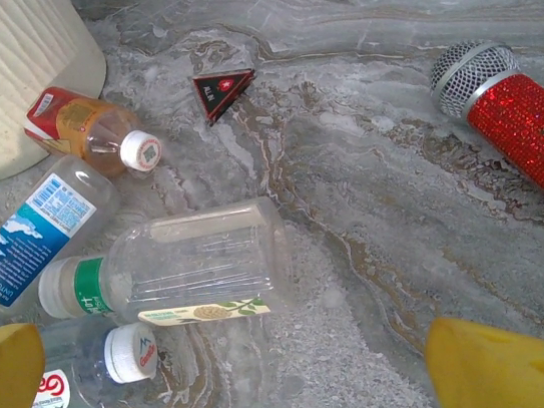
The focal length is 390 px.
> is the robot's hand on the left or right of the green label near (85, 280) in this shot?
right
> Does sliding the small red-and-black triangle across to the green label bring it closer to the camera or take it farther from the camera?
closer
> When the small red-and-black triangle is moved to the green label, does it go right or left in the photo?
left
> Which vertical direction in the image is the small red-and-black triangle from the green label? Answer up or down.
up
